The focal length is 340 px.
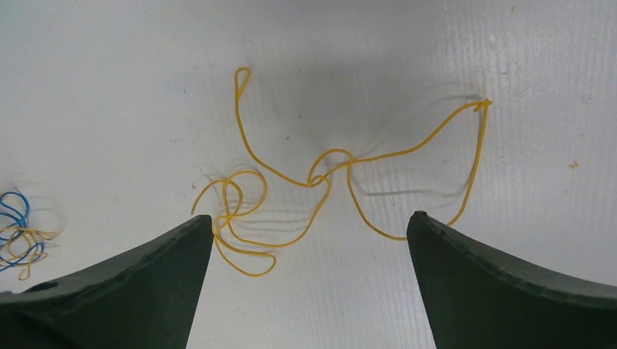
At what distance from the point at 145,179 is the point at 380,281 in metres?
0.194

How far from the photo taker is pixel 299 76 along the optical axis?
205 mm

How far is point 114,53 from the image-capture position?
0.230m

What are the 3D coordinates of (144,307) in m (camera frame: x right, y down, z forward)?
(-0.044, 0.035, 0.089)

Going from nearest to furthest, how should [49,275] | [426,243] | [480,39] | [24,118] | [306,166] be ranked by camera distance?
[426,243], [480,39], [306,166], [24,118], [49,275]

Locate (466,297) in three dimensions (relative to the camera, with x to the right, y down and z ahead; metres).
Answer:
(0.044, 0.034, 0.092)

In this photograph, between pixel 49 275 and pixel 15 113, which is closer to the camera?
pixel 15 113

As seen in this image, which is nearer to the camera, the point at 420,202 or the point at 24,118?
the point at 420,202

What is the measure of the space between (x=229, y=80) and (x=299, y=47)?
51 millimetres

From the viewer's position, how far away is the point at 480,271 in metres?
0.085

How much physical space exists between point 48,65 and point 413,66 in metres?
0.258

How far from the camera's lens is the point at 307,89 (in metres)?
0.207

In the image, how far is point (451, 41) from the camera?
0.588ft

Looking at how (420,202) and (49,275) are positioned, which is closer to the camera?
(420,202)

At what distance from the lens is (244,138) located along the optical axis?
0.748ft

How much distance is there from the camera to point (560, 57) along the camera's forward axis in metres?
0.169

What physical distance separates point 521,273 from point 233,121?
0.189m

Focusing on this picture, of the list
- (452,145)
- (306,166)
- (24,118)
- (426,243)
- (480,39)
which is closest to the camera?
(426,243)

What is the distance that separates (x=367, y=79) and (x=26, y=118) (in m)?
0.271

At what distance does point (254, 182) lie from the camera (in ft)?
0.782

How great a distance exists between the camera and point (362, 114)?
20.4 cm

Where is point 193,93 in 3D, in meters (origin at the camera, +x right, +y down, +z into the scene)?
(-0.078, -0.055, 0.226)
